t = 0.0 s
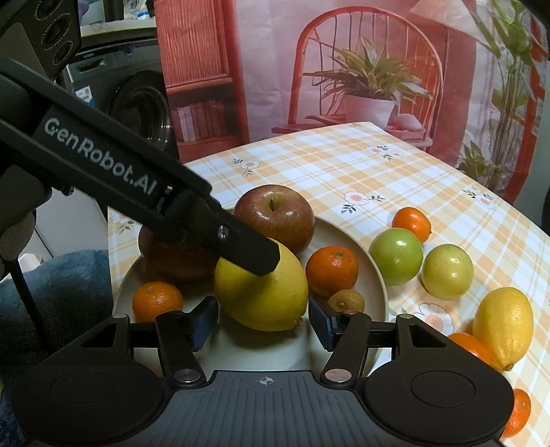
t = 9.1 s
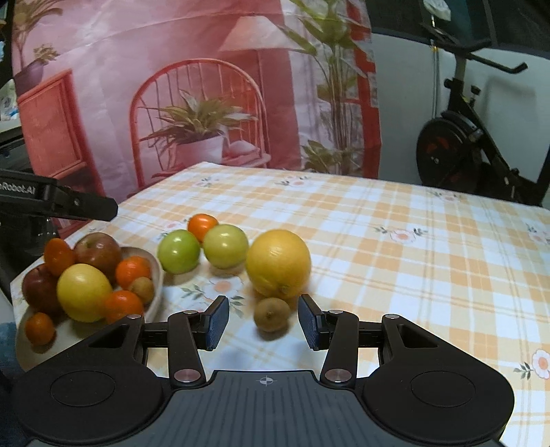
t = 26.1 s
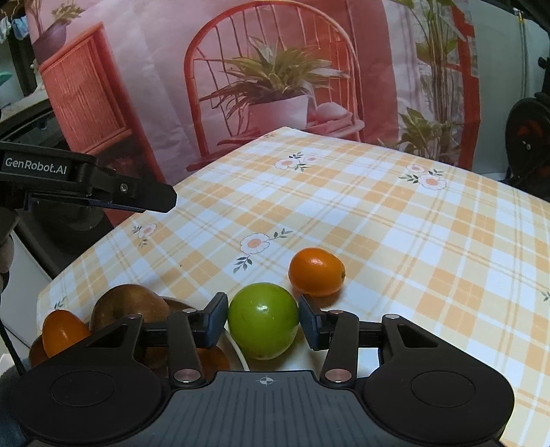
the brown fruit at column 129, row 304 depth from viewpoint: 14.5cm
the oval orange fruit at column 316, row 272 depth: 17.2cm
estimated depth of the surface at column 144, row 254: 28.4cm
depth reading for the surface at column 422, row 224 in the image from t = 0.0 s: 20.7cm
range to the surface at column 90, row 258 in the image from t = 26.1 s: 31.6cm
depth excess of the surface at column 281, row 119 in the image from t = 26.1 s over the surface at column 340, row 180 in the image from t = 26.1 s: 24.0cm
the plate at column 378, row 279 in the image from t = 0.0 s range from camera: 16.6cm
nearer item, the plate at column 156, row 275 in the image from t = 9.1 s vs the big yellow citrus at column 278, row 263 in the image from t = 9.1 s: the big yellow citrus
